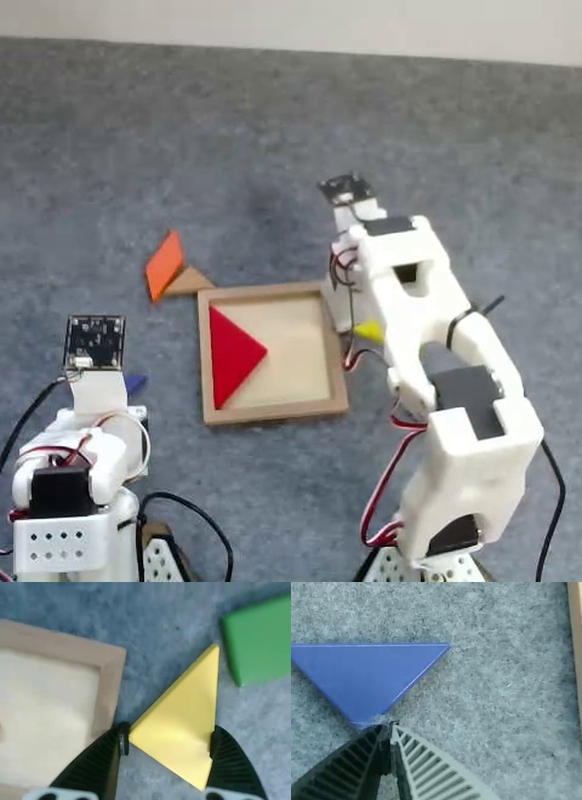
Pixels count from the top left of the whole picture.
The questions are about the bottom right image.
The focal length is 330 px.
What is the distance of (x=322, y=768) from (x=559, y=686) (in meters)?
0.09

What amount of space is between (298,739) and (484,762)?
0.07 metres

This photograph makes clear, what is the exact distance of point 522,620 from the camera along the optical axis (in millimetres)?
129

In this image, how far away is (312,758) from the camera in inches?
4.87

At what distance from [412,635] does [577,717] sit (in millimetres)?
68

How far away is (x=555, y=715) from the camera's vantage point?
0.13 metres

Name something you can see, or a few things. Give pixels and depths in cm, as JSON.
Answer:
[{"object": "blue triangle", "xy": [365, 675], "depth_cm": 11.9}]

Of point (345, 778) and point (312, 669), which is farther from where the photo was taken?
point (312, 669)

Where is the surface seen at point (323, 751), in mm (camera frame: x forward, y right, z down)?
(124, -43, 23)

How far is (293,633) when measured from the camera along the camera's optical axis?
12.4cm

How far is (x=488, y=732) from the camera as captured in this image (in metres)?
0.13

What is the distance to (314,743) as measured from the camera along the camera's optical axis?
4.88 inches

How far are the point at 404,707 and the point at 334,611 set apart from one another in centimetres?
4.6

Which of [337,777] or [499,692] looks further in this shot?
[499,692]

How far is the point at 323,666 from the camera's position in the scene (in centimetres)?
11.9

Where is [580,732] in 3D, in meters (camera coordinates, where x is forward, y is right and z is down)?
(0.130, 0.052, 0.015)

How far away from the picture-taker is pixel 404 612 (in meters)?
0.13
